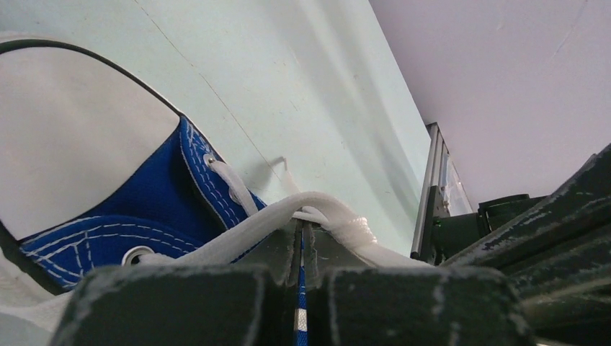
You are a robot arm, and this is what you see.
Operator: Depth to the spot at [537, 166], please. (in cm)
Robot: Around 64.1 cm
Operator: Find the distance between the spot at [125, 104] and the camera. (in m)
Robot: Around 0.108 m
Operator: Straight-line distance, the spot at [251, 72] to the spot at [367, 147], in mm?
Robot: Around 176 mm
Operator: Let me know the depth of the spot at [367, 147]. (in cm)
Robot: Around 35.8 cm
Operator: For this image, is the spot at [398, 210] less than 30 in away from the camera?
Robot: Yes
